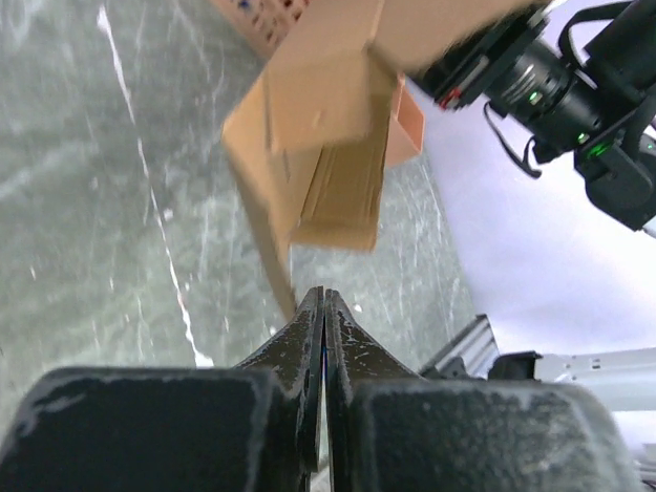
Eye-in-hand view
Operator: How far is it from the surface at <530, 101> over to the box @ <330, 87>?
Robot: Roughly 227 millimetres.
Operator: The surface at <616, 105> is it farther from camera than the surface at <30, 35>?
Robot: Yes.
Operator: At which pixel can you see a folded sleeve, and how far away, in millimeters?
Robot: I can't answer that: there isn't a folded sleeve in the photo.
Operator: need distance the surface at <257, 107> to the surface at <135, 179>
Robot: 186 millimetres or so.
